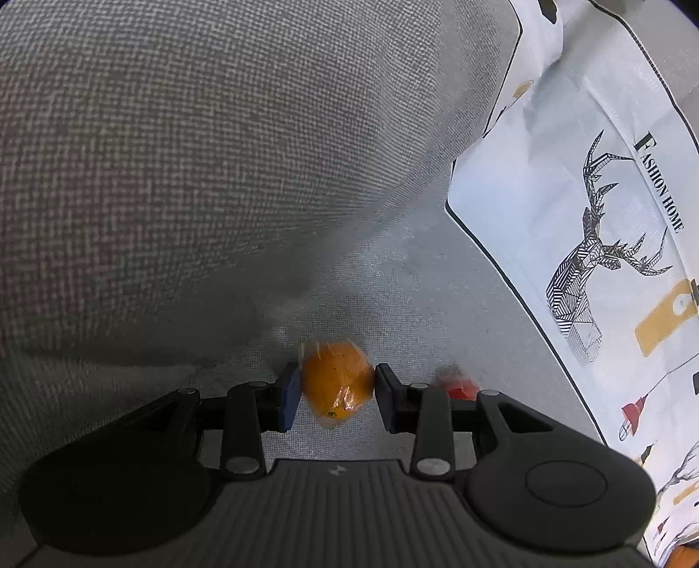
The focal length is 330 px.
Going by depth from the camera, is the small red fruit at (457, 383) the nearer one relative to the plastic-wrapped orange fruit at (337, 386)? no
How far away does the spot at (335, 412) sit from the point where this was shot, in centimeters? 13.8 centimeters
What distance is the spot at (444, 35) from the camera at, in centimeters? 7.8 centimeters
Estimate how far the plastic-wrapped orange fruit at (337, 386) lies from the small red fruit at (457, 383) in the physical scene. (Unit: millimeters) 96 millimeters
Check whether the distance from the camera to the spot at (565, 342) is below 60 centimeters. yes
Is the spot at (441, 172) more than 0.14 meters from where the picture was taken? yes
